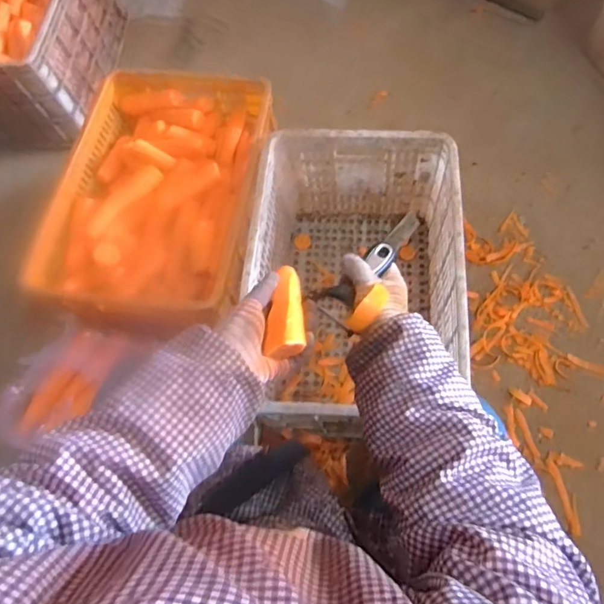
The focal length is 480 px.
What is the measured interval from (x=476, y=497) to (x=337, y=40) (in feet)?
4.13

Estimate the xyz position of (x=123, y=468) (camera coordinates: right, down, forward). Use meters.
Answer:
(-0.133, 0.126, 0.386)

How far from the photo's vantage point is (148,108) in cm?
100.8

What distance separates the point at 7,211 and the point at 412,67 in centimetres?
104.1

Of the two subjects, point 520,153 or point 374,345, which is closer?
point 374,345

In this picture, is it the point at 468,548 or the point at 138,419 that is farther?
the point at 138,419

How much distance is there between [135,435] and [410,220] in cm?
40.0

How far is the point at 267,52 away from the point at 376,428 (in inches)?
45.90

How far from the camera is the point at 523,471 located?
0.41 m

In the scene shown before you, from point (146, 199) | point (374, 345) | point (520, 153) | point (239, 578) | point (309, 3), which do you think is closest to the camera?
point (239, 578)

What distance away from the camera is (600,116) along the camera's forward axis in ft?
3.58

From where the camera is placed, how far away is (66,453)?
379mm

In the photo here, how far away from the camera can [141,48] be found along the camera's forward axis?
1.34 m

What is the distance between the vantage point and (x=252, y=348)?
0.46m

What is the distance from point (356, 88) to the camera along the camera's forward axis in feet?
3.98

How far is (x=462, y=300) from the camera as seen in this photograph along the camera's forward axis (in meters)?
0.72

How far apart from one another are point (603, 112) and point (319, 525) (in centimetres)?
117.0

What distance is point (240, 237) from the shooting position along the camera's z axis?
807mm

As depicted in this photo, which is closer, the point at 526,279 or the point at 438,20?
the point at 526,279

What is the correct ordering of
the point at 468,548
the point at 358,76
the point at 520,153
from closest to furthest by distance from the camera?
the point at 468,548
the point at 520,153
the point at 358,76

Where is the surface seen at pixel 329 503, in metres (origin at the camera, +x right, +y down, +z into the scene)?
(0.033, 0.212, 0.509)

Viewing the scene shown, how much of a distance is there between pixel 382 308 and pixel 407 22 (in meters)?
1.12

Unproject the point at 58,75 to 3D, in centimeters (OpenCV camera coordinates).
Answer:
(-51.3, -48.8, 108.7)
